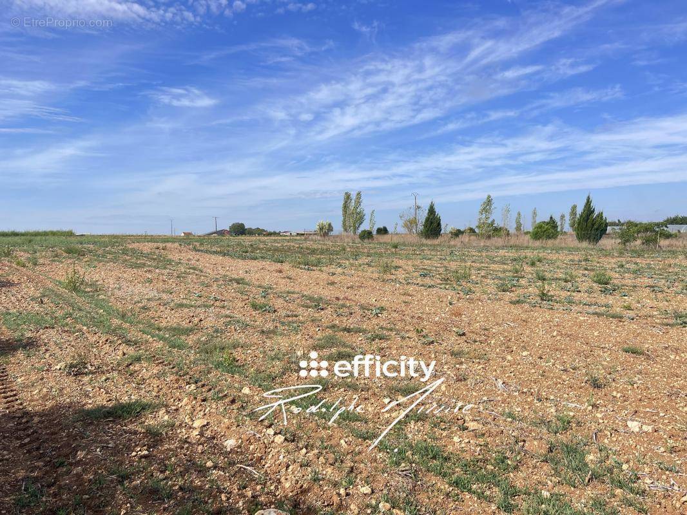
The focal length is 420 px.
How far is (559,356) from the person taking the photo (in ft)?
18.6

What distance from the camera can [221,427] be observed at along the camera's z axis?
3965 mm

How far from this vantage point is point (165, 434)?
385 centimetres

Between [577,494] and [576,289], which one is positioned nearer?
[577,494]

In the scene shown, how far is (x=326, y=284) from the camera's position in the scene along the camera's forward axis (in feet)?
37.2

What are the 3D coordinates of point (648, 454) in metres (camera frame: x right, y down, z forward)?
(2.53, 1.64, 3.46)

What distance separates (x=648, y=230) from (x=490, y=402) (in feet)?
103

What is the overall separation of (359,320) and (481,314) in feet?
7.92

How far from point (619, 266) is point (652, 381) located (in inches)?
539

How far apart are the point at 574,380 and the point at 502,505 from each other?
8.43 ft

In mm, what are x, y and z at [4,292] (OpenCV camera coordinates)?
(-8203, 851, 10094)

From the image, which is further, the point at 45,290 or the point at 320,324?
the point at 45,290

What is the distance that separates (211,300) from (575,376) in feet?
23.0

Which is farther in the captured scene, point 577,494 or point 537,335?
point 537,335

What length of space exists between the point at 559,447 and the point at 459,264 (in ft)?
48.0

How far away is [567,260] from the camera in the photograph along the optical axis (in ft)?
62.9

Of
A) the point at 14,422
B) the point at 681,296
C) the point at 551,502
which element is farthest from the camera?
the point at 681,296

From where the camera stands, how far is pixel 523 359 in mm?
5586

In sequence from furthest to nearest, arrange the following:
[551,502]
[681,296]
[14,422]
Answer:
1. [681,296]
2. [14,422]
3. [551,502]

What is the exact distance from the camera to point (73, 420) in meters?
4.08

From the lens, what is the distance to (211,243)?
31.3m

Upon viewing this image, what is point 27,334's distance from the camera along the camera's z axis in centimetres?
691

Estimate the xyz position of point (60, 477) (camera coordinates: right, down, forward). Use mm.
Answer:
(-2160, 1687, 3186)
